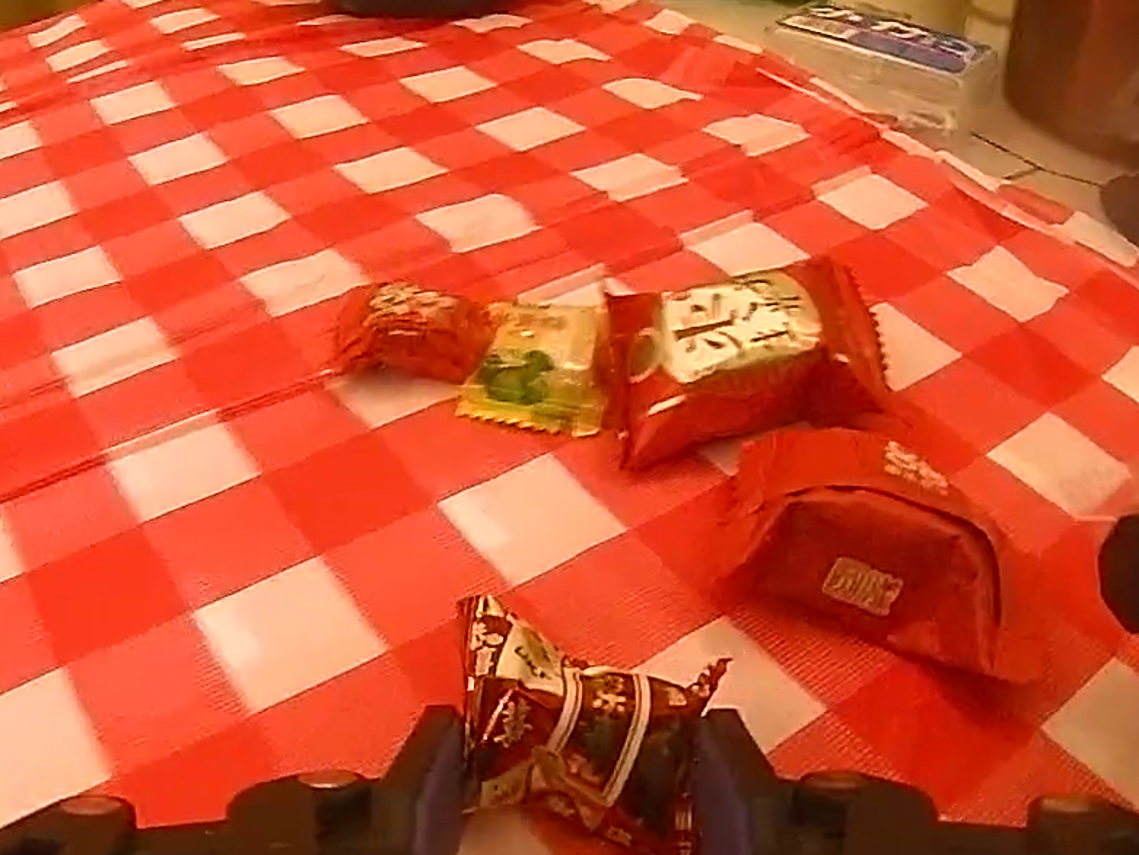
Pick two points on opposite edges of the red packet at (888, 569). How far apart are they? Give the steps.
Physical span: about 3.4 cm
Edge pixels: (862, 635), (930, 465)
Span in pixels = sqrt((930 - 862)^2 + (635 - 465)^2) = 183 px
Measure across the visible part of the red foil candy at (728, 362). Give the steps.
Physical span: about 6.0 cm
Edge pixels: (622, 380), (878, 338)
Span in pixels = sqrt((878 - 622)^2 + (380 - 338)^2) = 259 px
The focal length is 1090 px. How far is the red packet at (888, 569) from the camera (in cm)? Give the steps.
Distance from the camera = focal length * physical span / span in pixels = 1090 * 3.4 / 183 = 20.3 cm
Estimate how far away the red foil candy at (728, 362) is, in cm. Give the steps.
Distance from the camera = focal length * physical span / span in pixels = 1090 * 6.0 / 259 = 25.3 cm
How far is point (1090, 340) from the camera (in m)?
0.28
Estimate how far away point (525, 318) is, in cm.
25.7
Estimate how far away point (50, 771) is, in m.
0.17
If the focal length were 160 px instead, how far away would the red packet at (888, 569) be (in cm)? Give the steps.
Distance from the camera = focal length * physical span / span in pixels = 160 * 3.4 / 183 = 3.0 cm
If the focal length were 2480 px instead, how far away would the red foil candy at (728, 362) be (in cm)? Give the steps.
Distance from the camera = focal length * physical span / span in pixels = 2480 * 6.0 / 259 = 57.5 cm
